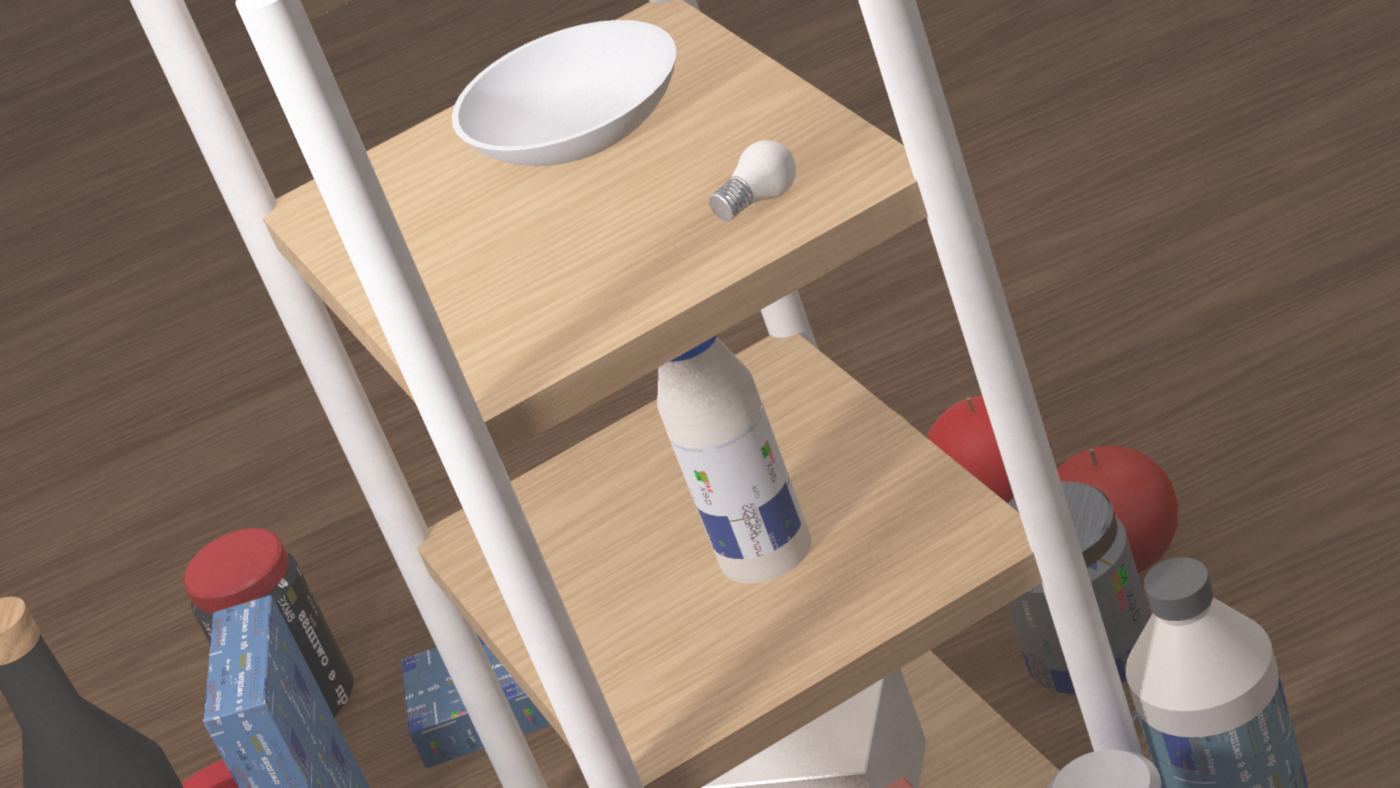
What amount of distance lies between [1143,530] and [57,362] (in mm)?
966

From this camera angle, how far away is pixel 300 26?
1.033 m

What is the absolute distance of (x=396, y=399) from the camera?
6.580ft

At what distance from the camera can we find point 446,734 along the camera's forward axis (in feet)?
5.441

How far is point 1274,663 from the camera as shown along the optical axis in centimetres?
136.1

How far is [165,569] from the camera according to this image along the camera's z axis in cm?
192.3

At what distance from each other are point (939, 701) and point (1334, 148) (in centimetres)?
55.6

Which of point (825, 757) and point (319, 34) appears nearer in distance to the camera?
point (825, 757)

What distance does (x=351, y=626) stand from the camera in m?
1.806

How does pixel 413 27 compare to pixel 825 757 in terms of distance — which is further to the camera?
pixel 413 27

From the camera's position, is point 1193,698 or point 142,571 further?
point 142,571

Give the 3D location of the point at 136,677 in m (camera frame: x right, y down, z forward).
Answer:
(-0.358, 0.180, 1.833)

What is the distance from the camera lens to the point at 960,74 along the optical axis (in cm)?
212.9

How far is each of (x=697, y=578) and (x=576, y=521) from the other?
0.306 feet

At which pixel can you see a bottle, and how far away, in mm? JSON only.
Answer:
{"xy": [732, 463], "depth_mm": 1308}

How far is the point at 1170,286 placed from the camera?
1.830 m

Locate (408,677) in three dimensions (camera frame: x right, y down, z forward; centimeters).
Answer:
(-17.1, 16.7, 169.6)

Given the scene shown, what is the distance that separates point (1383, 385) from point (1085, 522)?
274 mm
